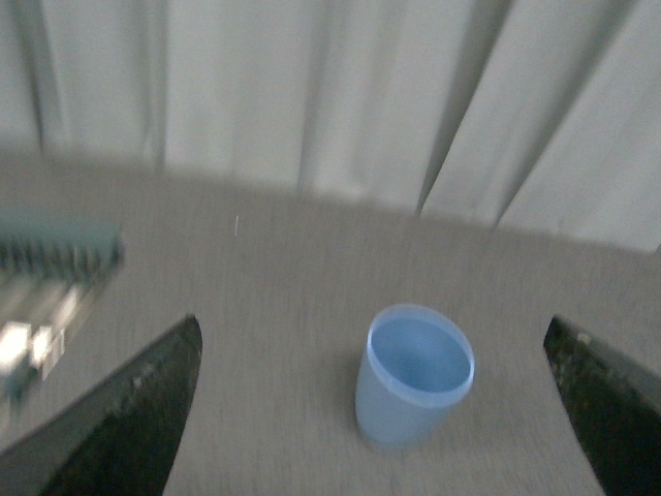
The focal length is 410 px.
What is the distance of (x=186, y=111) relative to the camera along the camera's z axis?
1.917 ft

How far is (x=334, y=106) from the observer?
56.4 cm

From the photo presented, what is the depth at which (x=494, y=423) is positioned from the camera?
383 mm

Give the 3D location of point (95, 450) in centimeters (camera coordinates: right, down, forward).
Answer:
(-3.6, 3.0, 6.2)

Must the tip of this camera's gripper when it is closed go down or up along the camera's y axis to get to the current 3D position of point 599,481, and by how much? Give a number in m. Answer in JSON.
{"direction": "down", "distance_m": 0.027}

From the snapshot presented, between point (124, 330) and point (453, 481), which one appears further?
point (124, 330)

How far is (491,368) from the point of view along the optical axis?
433 millimetres

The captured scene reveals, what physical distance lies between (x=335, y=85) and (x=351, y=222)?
18.6 cm

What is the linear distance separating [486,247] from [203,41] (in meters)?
0.476

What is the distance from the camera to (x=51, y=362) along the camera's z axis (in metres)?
0.353

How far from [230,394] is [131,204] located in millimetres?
314

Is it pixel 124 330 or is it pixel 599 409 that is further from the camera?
pixel 124 330

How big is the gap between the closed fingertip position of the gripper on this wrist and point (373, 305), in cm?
37.4

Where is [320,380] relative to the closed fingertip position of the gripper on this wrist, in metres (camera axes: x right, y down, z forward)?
(-0.019, 0.099, 0.282)

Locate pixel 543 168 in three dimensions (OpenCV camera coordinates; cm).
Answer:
(30.2, -12.1, 57.9)

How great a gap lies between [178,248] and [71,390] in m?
0.195

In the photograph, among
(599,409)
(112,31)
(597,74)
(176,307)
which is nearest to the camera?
(599,409)

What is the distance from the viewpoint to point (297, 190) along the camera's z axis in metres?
0.628

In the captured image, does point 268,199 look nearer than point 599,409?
No

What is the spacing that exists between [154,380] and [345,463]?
0.296 metres

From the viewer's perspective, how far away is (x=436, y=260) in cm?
55.6

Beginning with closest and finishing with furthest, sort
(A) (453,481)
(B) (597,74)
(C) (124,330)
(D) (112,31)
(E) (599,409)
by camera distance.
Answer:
(E) (599,409) < (A) (453,481) < (C) (124,330) < (B) (597,74) < (D) (112,31)

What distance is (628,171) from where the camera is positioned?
0.579 meters

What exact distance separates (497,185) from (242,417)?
487 mm

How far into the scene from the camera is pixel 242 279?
46.5 centimetres

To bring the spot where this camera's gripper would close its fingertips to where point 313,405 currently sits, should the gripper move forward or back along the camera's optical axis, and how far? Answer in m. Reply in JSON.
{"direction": "forward", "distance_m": 0.262}

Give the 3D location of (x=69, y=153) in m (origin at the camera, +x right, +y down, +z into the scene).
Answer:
(-0.384, -0.149, 0.603)
